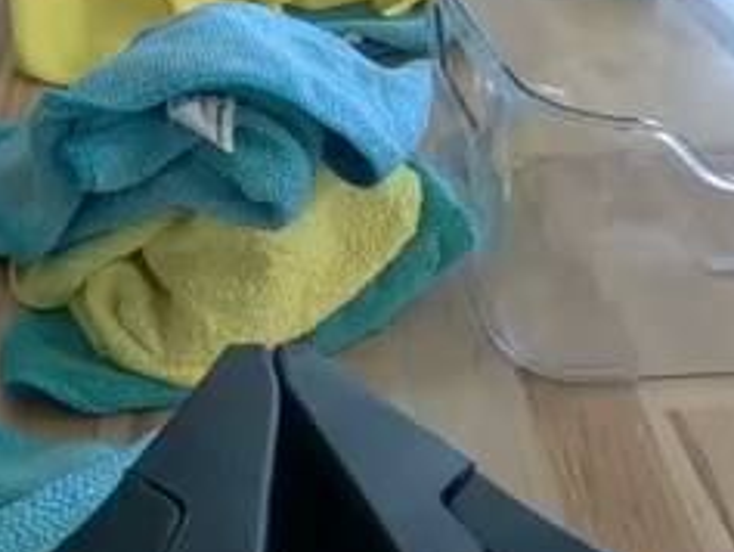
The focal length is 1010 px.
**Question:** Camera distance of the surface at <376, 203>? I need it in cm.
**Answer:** ~35.8 centimeters

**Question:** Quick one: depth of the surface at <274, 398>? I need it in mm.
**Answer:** ~89 millimeters

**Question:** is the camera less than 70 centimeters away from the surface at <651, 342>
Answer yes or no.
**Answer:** yes

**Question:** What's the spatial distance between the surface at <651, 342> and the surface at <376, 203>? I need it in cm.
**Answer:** ~11.2 centimeters

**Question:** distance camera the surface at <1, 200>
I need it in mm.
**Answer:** ~373 millimeters

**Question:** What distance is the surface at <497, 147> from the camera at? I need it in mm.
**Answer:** ~363 millimeters

